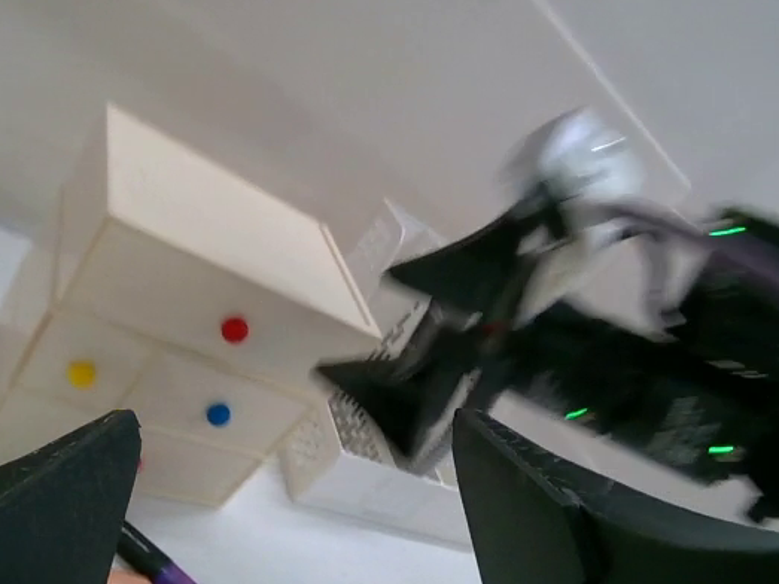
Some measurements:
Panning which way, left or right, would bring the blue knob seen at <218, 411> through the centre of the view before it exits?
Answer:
left
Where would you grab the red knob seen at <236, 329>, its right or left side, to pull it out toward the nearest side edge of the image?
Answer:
left
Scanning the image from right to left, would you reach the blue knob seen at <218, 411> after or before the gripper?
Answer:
after
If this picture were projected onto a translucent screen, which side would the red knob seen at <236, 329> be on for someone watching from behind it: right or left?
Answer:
right
